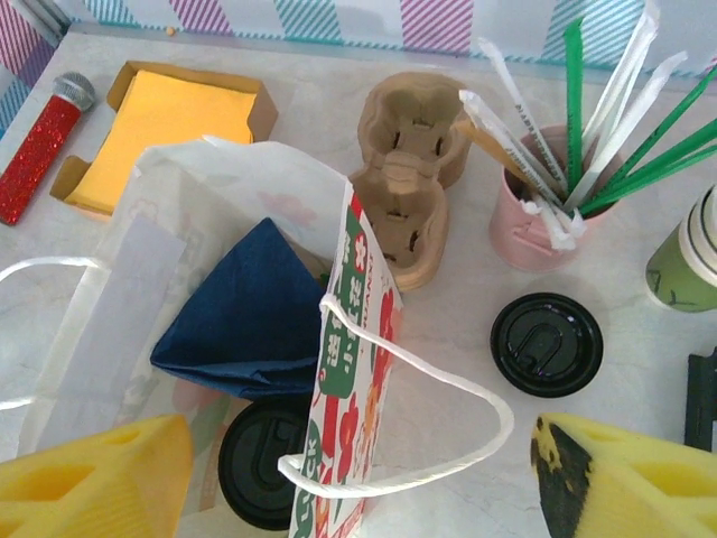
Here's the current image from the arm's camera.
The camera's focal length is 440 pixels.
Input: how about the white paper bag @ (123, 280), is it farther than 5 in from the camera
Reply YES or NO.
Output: YES
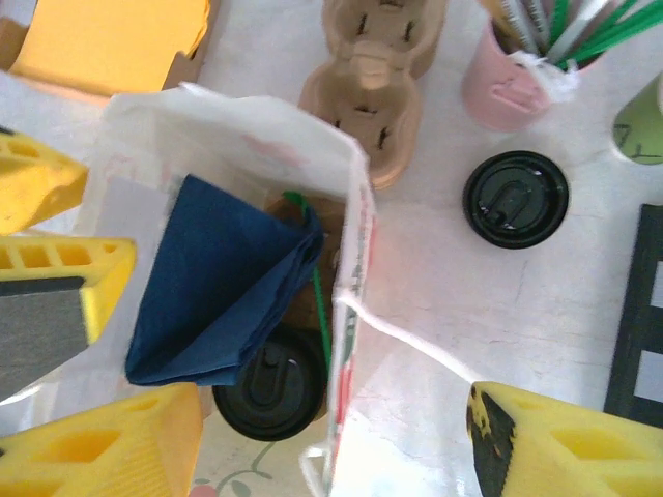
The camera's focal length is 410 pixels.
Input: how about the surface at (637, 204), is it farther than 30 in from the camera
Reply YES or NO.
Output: NO
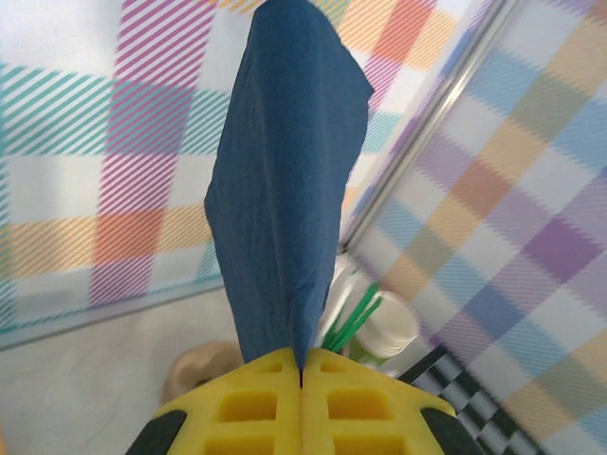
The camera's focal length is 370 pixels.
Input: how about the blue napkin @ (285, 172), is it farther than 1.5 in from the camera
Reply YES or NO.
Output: YES
